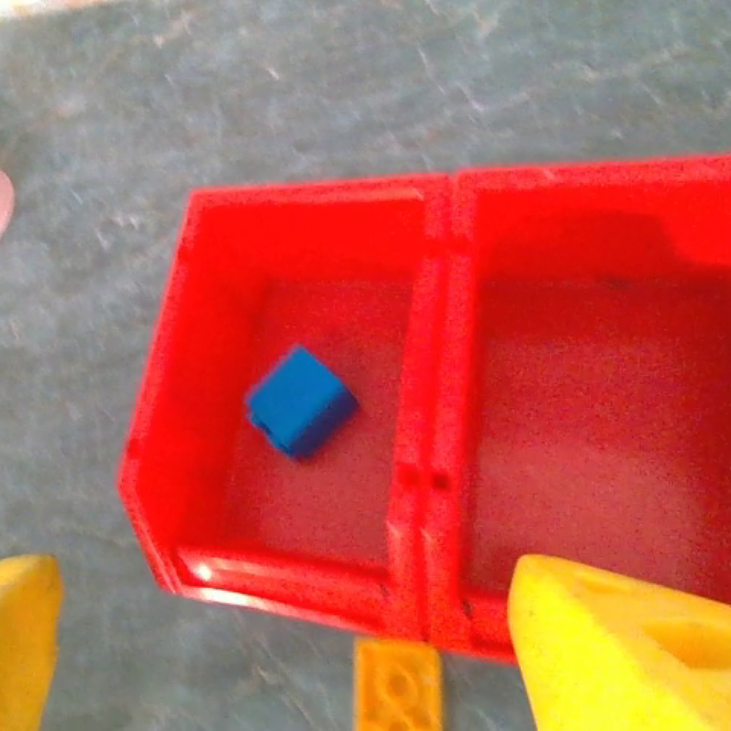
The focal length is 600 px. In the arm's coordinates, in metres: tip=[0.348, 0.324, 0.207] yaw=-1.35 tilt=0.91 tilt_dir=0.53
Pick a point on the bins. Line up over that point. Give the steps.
Bins: pixel (157, 457)
Spot straight below the gripper: (424, 597)
Offset right in the picture ≈ -0.103 m
Offset up in the picture ≈ 0.055 m
Picture right, in the arm's axes = (cos(yaw), sin(yaw)) = (cos(-1.35), sin(-1.35)) = (0.219, -0.976)
Picture up, in the arm's axes = (-sin(yaw), cos(yaw)) = (0.976, 0.219)
Move = offset right × picture right + offset up × picture up = -0.103 × (0.219, -0.976) + 0.055 × (0.976, 0.219) = (0.031, 0.113) m
New position = tip + move = (0.348, 0.324) + (0.031, 0.113) = (0.379, 0.437) m
Distance to move = √(0.031² + 0.113²) = 0.117 m
Lined up before moving (within 0.02 m)? 0.117 ≥ 0.02, so no
